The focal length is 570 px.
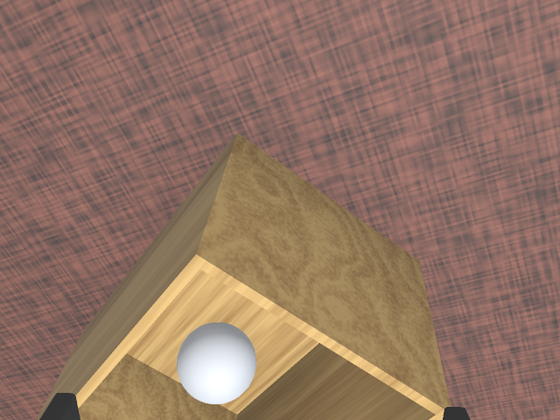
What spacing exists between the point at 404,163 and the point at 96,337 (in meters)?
0.155

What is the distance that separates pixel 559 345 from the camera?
11.58 inches

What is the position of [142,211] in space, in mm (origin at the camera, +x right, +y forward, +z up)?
(-65, 271, -1)

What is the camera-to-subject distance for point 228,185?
210mm

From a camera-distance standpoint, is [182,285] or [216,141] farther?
[216,141]

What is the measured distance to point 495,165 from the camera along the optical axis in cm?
24.4

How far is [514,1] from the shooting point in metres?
0.209

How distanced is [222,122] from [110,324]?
0.319 feet

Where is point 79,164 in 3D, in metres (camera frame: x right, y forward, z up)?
(-0.092, 0.260, 0.021)

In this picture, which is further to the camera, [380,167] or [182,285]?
[380,167]

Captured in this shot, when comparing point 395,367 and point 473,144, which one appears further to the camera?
point 473,144

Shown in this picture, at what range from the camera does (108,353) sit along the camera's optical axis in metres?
0.202

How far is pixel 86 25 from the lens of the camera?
0.226 metres

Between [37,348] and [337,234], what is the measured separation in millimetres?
198

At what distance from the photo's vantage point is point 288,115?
23.9 centimetres

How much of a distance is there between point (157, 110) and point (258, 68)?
0.047 metres

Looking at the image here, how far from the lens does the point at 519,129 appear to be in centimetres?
23.5
